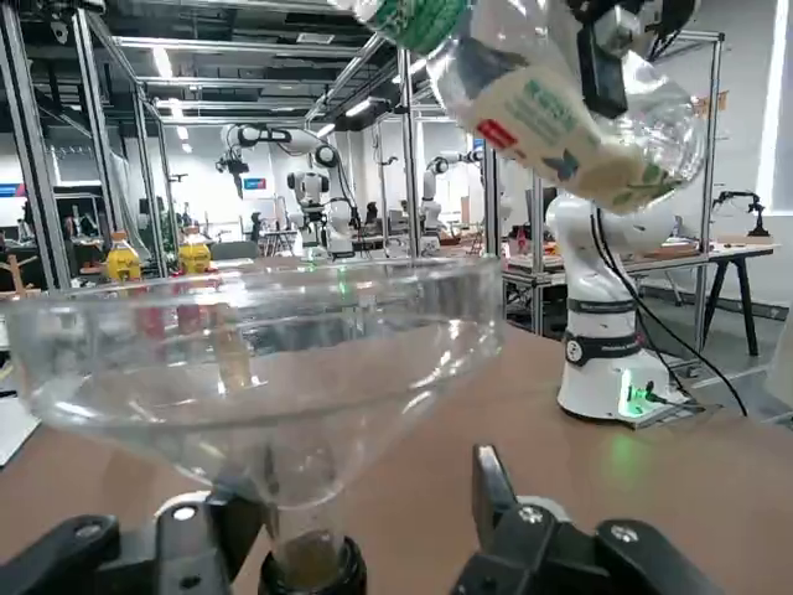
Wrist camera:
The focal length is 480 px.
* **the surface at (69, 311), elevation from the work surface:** 374 mm
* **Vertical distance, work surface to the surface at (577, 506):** 0 mm
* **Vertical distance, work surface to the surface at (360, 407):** 349 mm
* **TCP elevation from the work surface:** 310 mm
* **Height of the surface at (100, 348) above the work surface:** 367 mm
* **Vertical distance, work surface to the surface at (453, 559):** 0 mm
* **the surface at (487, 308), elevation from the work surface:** 363 mm
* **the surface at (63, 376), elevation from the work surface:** 362 mm
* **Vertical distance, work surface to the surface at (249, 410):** 353 mm
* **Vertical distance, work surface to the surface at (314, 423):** 348 mm
